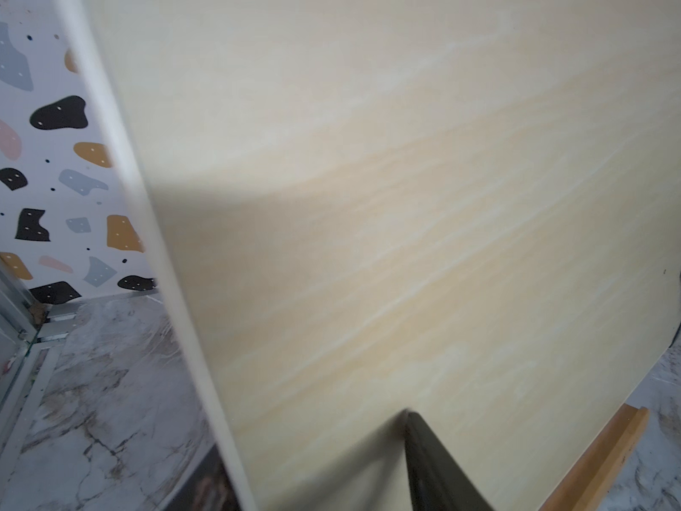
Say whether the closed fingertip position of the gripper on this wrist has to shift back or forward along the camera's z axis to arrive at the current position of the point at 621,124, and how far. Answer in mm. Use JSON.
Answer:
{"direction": "forward", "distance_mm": 32}

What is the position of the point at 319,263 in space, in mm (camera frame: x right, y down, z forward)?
(-5, 2, 65)

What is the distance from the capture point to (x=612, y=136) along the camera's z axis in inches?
4.83

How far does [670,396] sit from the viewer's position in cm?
32.2

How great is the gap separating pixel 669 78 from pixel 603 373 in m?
0.159

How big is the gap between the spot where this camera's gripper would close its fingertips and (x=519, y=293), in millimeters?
84

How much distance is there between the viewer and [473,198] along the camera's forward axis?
87mm

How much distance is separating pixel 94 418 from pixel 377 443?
1.013 ft

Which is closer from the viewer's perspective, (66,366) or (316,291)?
(316,291)

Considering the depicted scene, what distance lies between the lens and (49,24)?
0.755 feet

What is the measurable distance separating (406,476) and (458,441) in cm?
2.8

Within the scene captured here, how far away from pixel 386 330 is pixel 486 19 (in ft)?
0.262

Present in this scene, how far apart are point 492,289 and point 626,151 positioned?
97mm

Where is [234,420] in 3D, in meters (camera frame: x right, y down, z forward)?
(-0.023, 0.033, 0.059)

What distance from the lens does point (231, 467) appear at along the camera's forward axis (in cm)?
6.1

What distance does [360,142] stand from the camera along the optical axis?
0.064 metres

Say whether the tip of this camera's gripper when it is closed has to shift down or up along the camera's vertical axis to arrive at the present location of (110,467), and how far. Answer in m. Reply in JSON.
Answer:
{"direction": "down", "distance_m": 0.112}

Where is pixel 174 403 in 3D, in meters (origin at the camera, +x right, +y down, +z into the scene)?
(-0.163, 0.136, 0.271)

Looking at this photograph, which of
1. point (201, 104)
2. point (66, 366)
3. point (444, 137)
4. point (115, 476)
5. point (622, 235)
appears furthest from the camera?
point (66, 366)

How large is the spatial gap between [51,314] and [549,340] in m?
0.509

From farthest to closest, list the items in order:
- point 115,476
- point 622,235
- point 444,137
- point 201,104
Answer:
point 115,476, point 622,235, point 444,137, point 201,104

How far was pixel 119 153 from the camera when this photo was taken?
0.044 metres

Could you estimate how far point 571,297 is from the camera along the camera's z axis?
0.136m

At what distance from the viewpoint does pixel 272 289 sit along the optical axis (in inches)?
2.35

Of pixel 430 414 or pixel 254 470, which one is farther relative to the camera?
pixel 430 414

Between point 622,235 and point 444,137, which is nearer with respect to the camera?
point 444,137

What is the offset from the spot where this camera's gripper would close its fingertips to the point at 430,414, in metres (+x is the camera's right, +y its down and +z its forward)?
(0.034, -0.003, 0.004)
